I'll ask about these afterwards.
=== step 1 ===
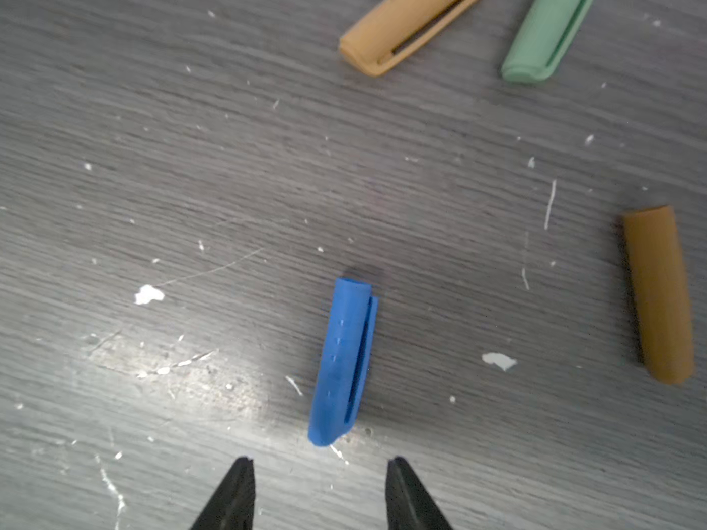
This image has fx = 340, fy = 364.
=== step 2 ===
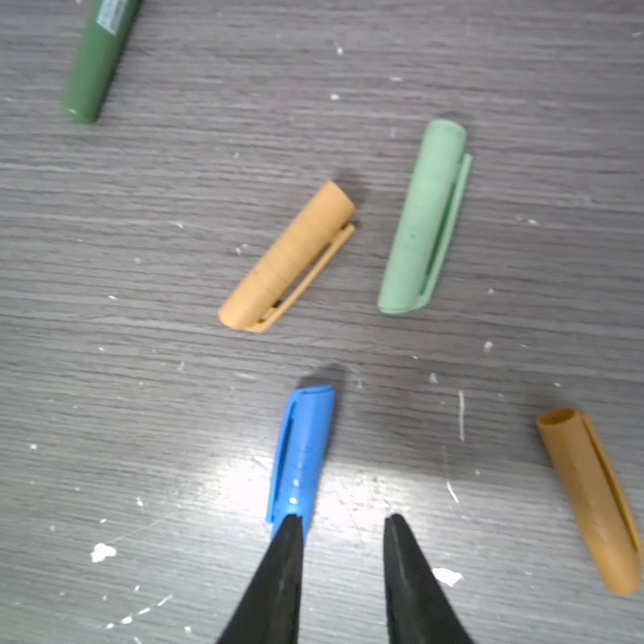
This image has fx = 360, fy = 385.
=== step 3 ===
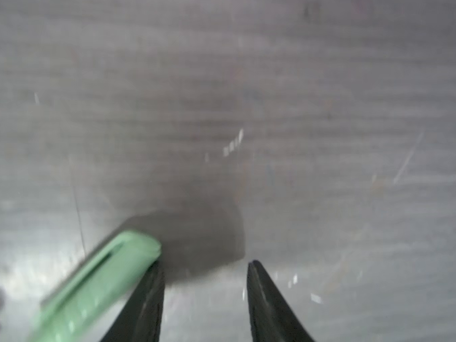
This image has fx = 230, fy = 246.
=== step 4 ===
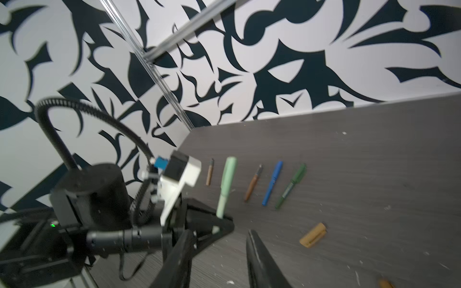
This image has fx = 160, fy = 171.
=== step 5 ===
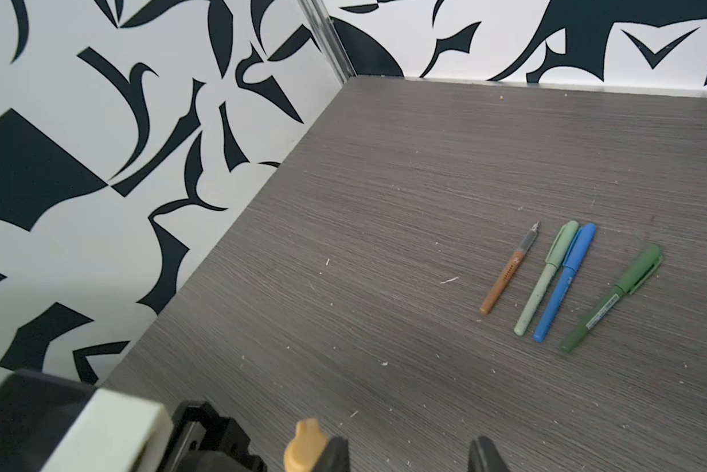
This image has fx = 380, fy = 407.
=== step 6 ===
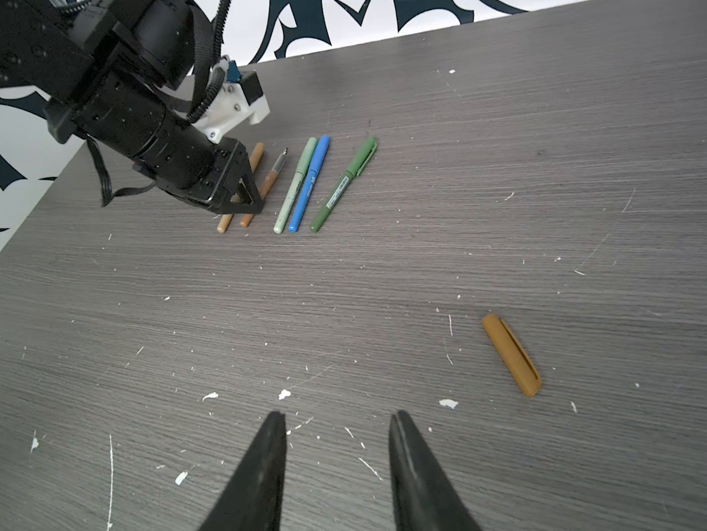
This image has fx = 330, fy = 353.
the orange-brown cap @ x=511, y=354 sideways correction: Right by 13 centimeters
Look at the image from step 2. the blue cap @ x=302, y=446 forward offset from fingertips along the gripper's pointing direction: 3 centimeters
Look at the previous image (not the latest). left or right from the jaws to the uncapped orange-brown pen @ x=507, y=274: Right
